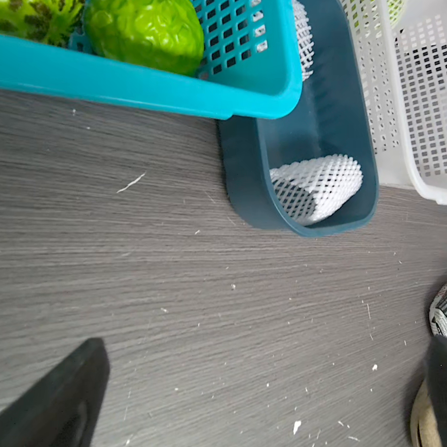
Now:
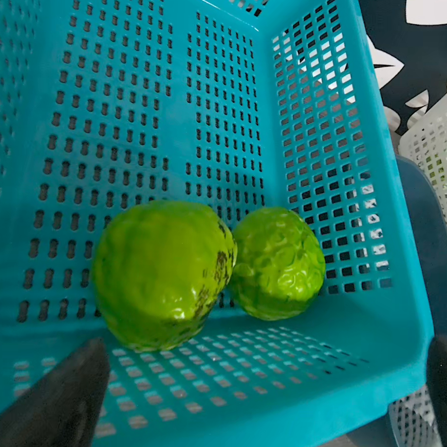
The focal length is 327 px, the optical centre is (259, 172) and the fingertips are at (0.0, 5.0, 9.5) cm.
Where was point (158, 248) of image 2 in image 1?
out of view
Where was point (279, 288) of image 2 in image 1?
[138, 30]
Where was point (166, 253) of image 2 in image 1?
out of view
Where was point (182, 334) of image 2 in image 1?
[0, 27]
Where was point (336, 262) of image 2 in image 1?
[220, 42]
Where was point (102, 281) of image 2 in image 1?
out of view
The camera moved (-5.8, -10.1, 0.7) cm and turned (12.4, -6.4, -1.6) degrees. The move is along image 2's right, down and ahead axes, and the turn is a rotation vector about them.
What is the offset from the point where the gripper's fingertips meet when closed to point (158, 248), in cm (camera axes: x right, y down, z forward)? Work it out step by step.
In image 1: out of view, so can't triangulate
Depth ≈ 15.2 cm
Right of the camera ≈ -4.7 cm
Down from the camera ≈ 3.3 cm
From the fingertips = (right, down, depth) - fingertips = (-4.7, 3.3, 15.2) - (0.0, 5.0, 9.5) = (-4.7, -1.7, 5.7) cm
Would closing now pinch that exact spot? no
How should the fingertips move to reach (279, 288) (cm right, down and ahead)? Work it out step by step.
In image 1: (138, 30)
Lens distortion: small, but non-square pixels can throw off triangulation
Depth ≈ 19.8 cm
Right of the camera ≈ 1.2 cm
Down from the camera ≈ 6.6 cm
From the fingertips = (right, down, depth) - fingertips = (1.2, 6.6, 19.8) - (0.0, 5.0, 9.5) = (1.2, 1.6, 10.3) cm
Would closing now pinch that exact spot? no
